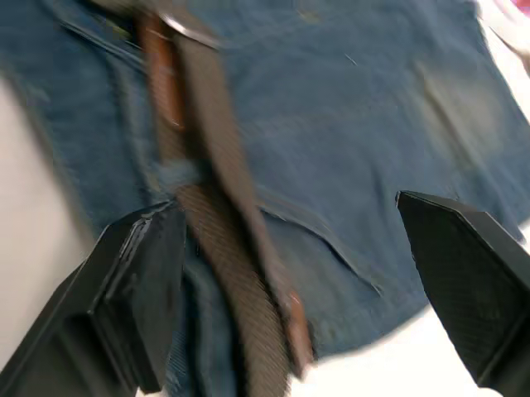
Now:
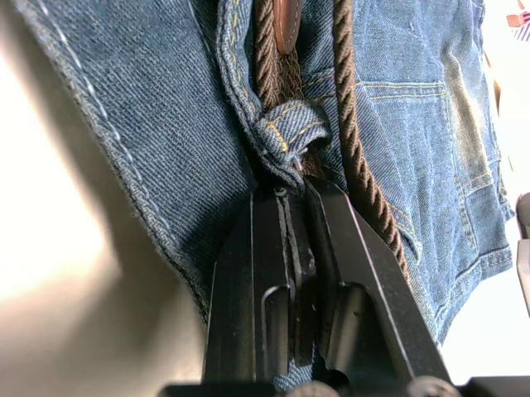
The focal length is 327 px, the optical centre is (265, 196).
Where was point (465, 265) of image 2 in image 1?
hidden
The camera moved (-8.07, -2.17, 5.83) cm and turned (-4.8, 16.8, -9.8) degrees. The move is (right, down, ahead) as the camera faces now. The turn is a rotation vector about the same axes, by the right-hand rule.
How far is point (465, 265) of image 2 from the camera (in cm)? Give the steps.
In image 1: hidden, so can't triangulate
Depth by eye ≈ 24.5 cm
